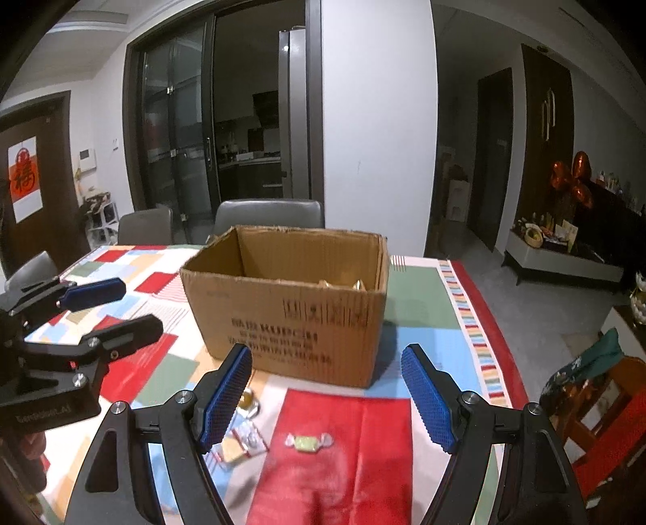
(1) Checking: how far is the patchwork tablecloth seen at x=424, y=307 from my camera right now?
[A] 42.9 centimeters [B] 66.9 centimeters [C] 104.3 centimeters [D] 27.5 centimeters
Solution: [A] 42.9 centimeters
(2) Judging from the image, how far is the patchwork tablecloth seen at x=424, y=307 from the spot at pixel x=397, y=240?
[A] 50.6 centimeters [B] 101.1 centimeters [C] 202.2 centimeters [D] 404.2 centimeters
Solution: [B] 101.1 centimeters
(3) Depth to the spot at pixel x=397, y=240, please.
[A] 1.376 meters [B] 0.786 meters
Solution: [A] 1.376 meters
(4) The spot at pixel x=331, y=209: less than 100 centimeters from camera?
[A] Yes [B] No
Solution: [B] No
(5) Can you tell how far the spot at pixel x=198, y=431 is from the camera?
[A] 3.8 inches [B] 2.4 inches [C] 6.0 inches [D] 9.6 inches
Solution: [B] 2.4 inches
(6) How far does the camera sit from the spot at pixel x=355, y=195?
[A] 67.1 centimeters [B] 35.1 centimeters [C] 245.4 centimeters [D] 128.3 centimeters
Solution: [D] 128.3 centimeters
